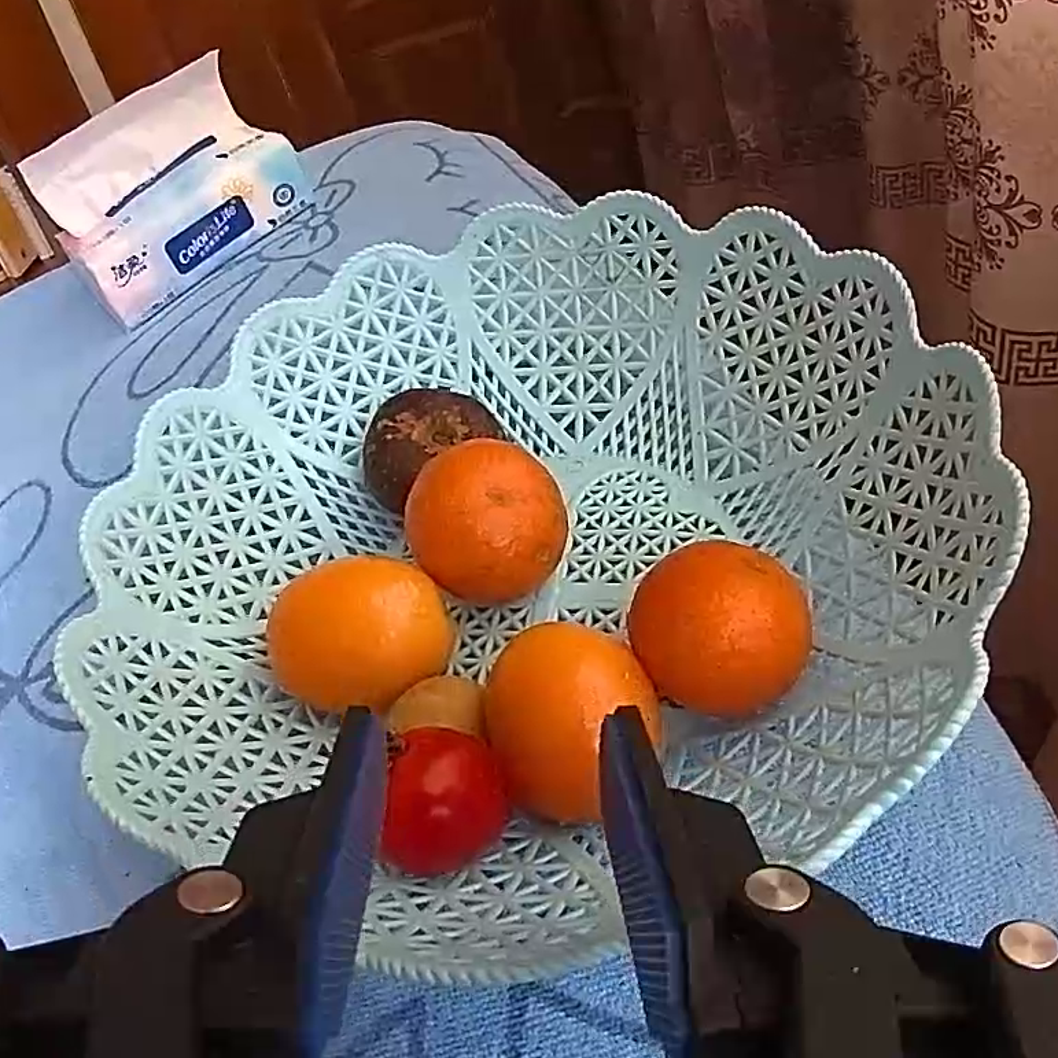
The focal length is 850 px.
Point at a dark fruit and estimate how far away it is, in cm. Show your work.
Position in the image: (413, 424)
Endpoints: (366, 476), (474, 399)
Apparent size = √((474 − 366)² + (476 − 399)²) = 133 px
Real size ≈ 3.7 cm
Distance from the camera = focal length × real size / apparent size = 850 × 3.7 / 133 = 23.6 cm
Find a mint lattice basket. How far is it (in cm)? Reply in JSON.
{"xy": [741, 380], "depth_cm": 22.3}
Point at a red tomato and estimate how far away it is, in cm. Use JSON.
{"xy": [443, 821], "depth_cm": 14.4}
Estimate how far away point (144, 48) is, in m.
1.069
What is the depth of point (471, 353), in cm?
25.7
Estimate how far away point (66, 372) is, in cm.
38.5
